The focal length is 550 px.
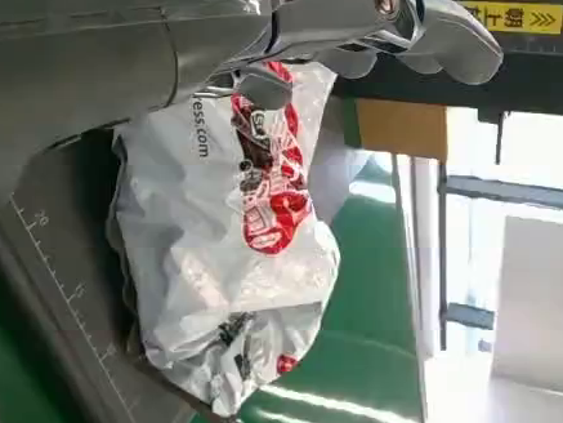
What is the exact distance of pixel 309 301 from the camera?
0.367 m

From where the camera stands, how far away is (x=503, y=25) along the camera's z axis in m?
0.404

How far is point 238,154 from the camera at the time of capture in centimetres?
28.8

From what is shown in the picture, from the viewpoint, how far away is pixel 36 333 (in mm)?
302

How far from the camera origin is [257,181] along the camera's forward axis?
0.978 ft

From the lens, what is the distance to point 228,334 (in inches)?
14.73

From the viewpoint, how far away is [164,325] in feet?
1.079

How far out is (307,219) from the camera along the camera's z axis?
0.335 metres

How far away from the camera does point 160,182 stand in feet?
0.961
